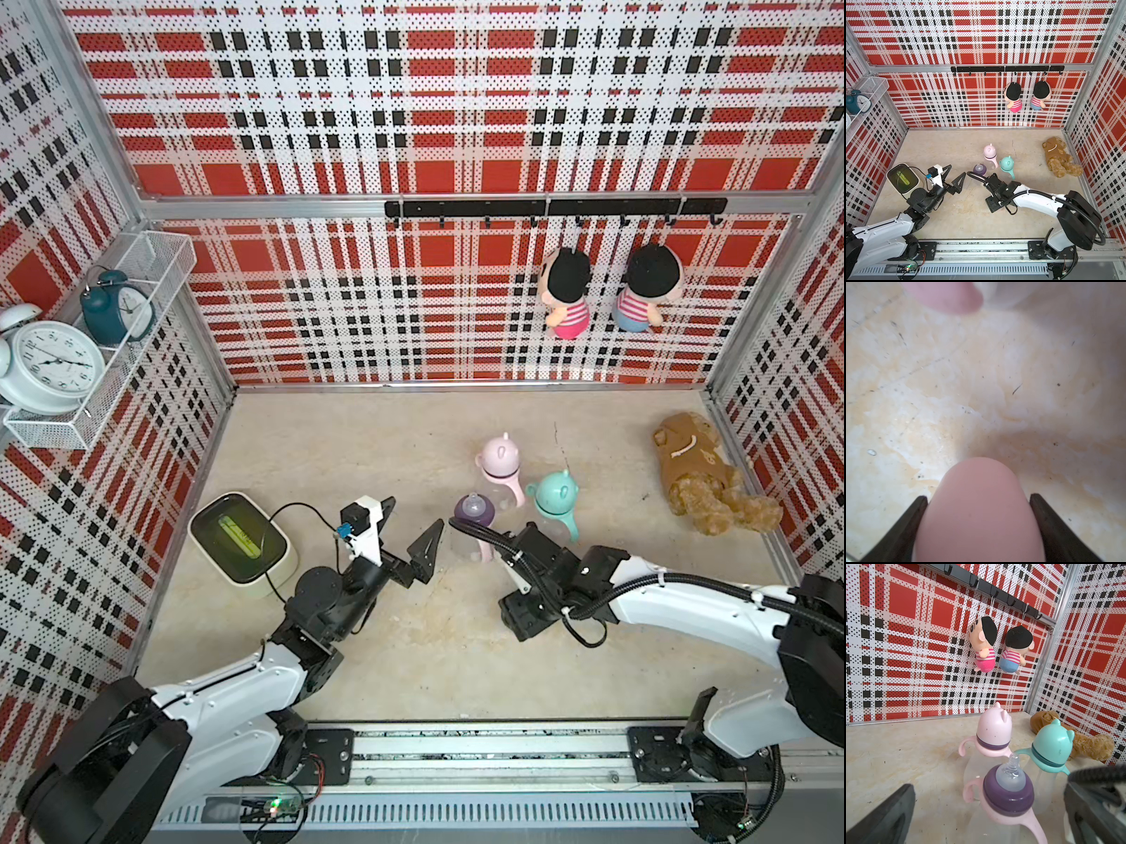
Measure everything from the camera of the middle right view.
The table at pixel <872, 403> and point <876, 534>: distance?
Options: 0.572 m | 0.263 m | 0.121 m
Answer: 0.121 m
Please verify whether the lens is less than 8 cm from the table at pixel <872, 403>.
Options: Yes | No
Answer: No
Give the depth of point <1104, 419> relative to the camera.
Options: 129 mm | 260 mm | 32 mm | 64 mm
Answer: 129 mm
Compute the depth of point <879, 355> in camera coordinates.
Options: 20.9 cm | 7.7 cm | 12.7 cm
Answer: 12.7 cm
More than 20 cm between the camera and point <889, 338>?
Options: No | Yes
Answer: No
